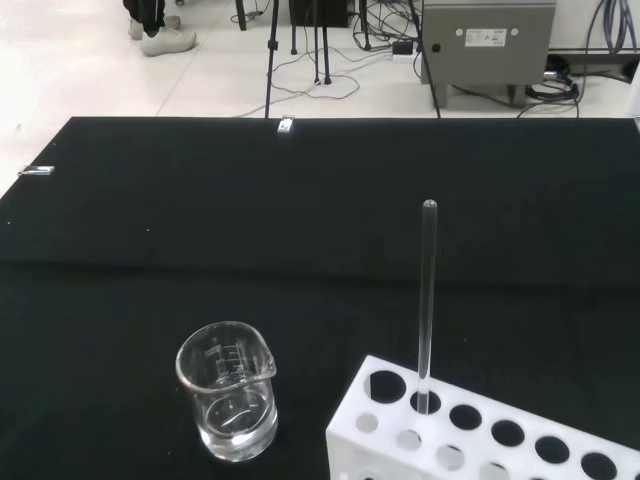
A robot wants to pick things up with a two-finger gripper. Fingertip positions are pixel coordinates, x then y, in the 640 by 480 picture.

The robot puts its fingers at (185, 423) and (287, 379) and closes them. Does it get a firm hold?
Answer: Yes

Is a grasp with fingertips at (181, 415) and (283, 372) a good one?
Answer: Yes

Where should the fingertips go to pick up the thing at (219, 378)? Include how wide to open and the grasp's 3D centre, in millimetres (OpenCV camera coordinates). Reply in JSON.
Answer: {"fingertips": [[170, 397], [283, 360]], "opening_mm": 90, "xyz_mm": [-74, 107, 477]}

